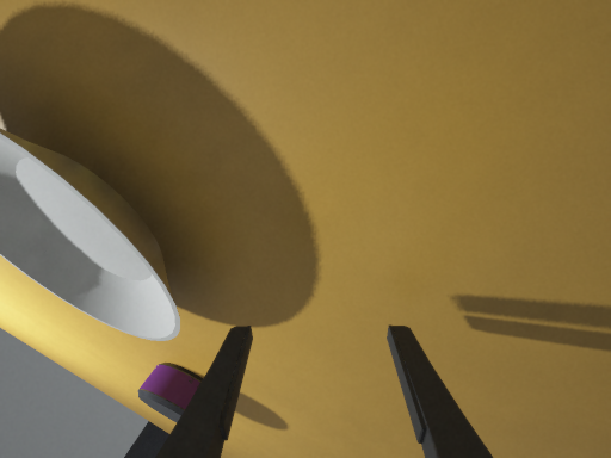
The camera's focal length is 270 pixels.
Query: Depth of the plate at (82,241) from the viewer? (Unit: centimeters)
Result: 15.9cm
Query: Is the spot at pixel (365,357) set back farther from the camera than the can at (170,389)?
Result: no
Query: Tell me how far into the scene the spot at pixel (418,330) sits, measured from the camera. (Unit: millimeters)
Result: 108mm
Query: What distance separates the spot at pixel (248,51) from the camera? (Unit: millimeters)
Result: 65mm
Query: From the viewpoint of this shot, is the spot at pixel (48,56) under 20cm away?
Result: yes
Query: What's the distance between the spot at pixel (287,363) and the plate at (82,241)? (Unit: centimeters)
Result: 14.6cm
